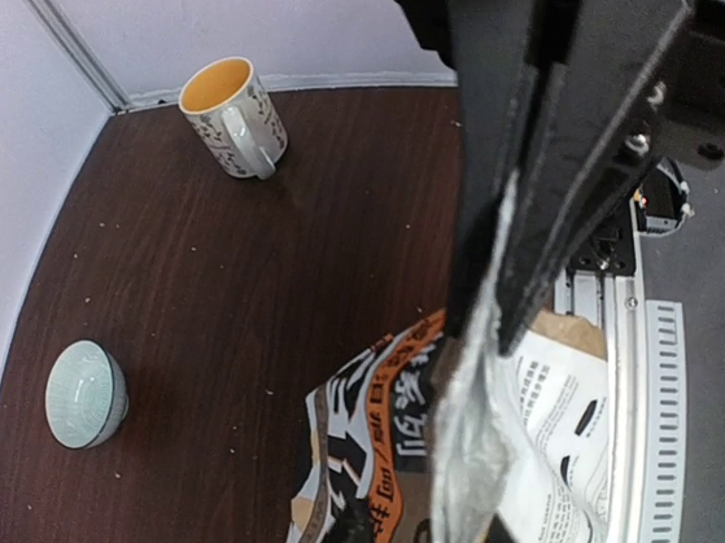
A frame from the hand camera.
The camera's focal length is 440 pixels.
| TCP lateral offset to the mug | 19 cm to the left. |
| TCP lateral offset to the small bowl at 87,402 | 35 cm to the left. |
| the small bowl at 87,402 offset from fingertips along pointing direction | 22 cm. |
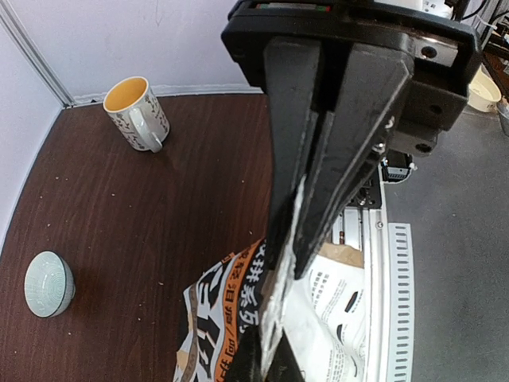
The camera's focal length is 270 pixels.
| TCP lateral offset to the mug | 20 cm to the left. |
| the mug offset from fingertips along pointing direction | 37 cm. |
